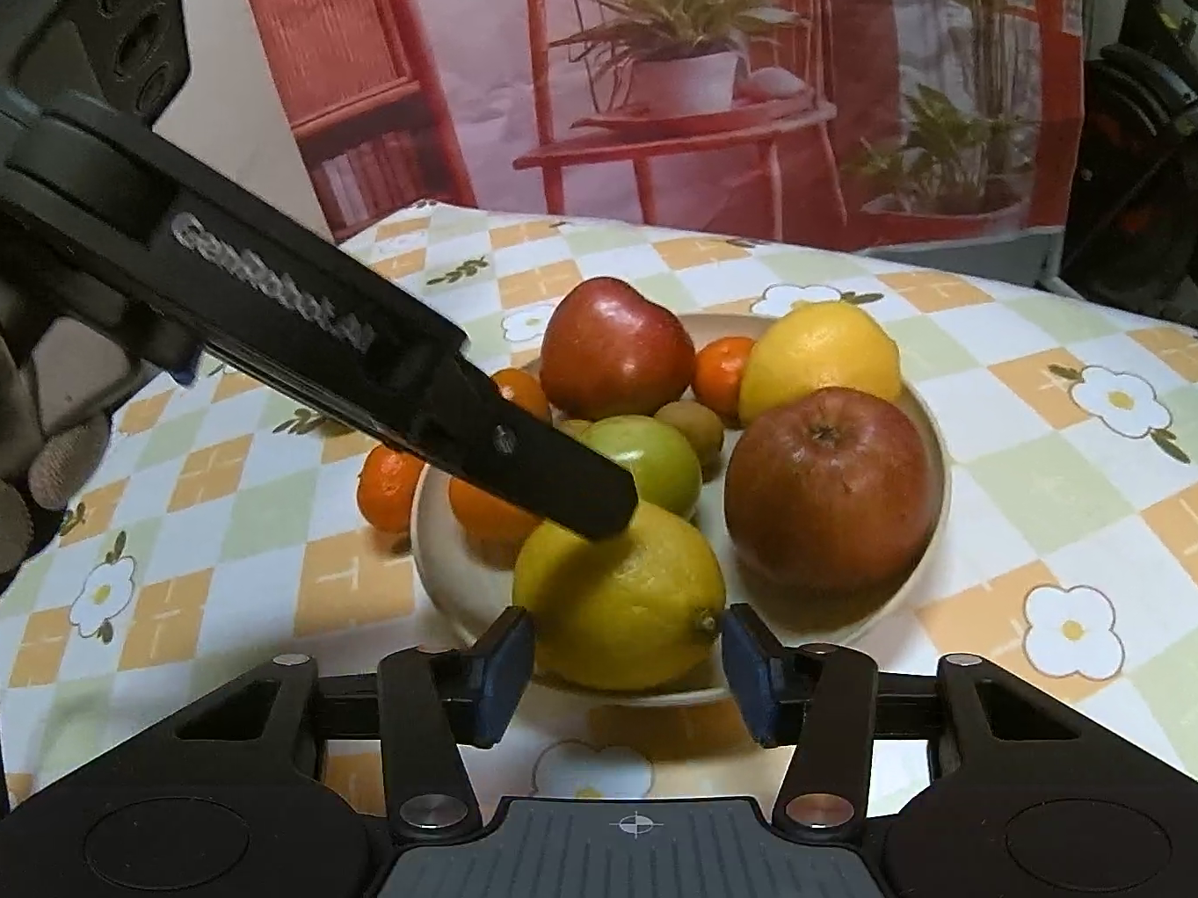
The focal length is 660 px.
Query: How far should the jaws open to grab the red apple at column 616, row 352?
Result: approx. 6.0 cm
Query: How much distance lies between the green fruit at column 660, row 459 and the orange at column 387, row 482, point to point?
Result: approx. 11.2 cm
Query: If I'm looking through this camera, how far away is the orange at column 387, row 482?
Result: approx. 24.7 cm
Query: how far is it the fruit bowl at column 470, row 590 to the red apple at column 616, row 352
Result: approx. 10.2 cm
